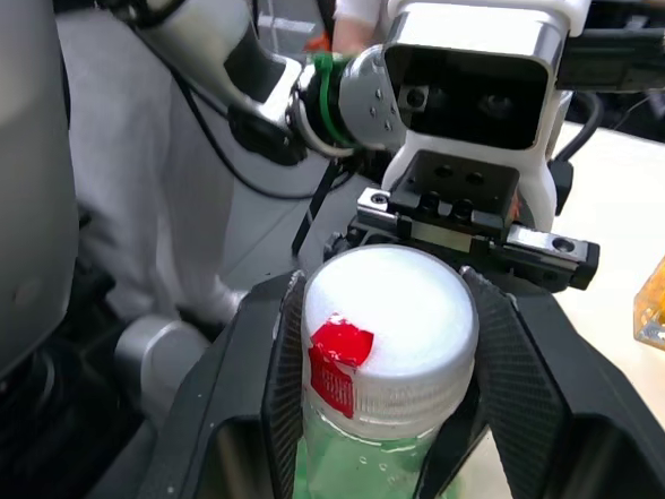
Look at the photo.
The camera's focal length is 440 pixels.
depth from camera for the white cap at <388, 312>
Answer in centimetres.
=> 8.7
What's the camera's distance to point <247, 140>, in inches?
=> 13.2
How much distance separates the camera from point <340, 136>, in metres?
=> 0.300
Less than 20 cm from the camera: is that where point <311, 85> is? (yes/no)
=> No.
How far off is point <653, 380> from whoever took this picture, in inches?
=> 11.9
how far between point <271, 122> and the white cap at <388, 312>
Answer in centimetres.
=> 25.6
